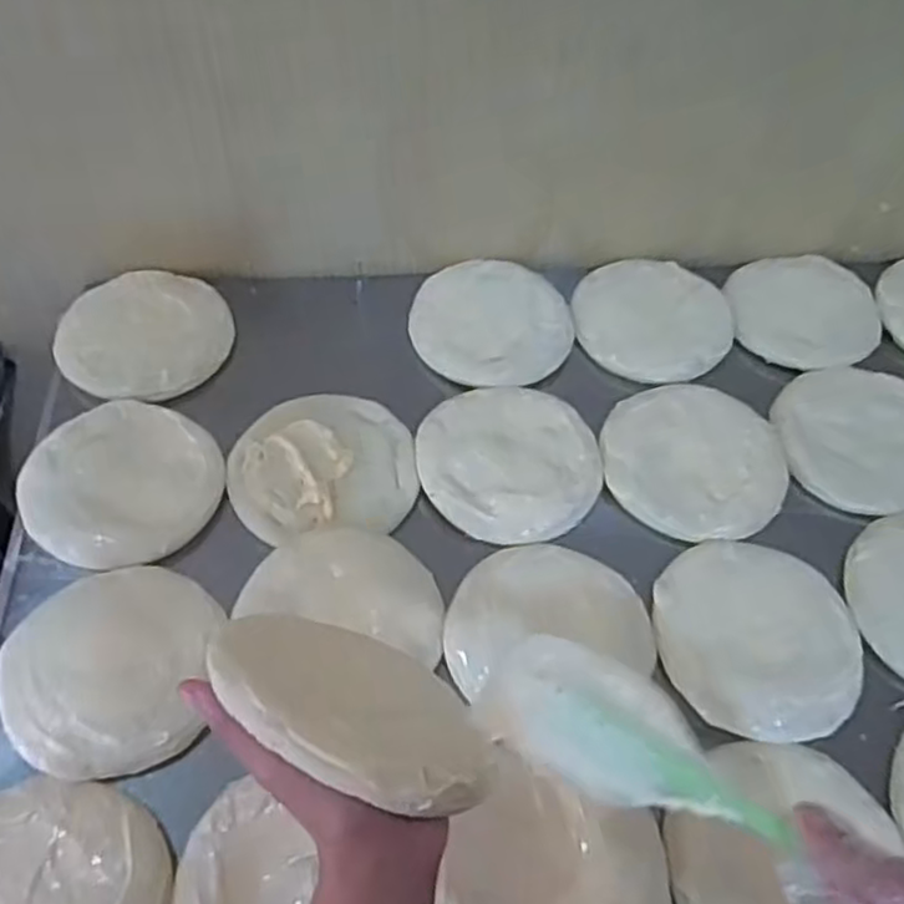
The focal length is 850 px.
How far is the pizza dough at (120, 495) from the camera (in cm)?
65.4
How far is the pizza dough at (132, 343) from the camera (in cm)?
75.5
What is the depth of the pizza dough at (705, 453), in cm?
69.9
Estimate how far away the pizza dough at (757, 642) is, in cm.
61.0
